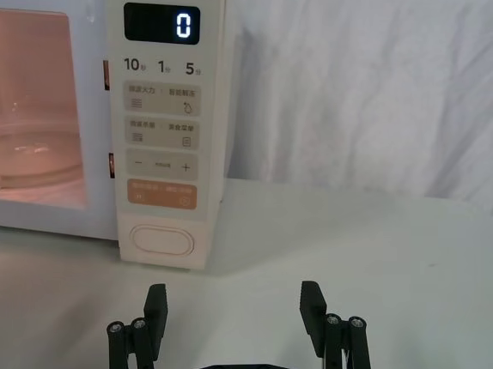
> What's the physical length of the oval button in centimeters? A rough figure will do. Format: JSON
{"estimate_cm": 6}
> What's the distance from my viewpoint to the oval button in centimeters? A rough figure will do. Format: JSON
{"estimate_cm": 30}
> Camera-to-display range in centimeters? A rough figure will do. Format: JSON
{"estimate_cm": 23}
